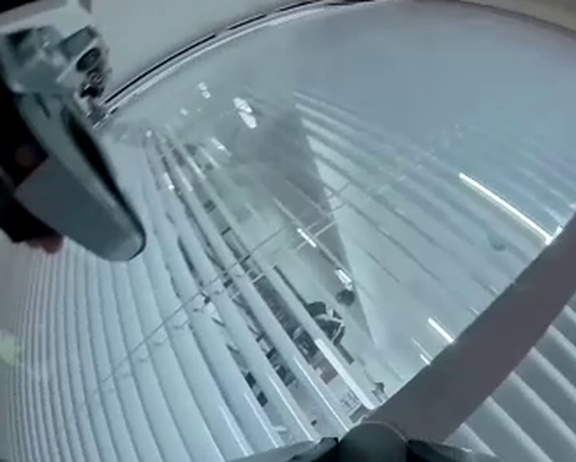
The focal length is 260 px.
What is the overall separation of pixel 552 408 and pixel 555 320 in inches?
2.01

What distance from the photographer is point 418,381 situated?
0.336 feet

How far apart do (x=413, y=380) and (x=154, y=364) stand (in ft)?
0.61

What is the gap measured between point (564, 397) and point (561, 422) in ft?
0.04

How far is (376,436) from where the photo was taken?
87 mm

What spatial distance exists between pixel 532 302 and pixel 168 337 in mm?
252

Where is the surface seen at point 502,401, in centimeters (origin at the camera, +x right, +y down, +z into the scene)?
(10.1, 7.9, 8.2)

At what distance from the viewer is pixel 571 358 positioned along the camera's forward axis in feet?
0.26

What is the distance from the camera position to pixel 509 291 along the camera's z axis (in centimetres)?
11.2

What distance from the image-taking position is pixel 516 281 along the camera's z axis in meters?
0.11

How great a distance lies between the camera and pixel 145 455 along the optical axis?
141mm

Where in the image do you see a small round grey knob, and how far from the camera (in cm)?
(372, 455), 8.3 cm

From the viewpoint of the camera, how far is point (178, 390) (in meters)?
0.17

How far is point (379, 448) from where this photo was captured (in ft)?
0.28

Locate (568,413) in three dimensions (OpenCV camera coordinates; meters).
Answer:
(0.136, 0.084, 0.062)
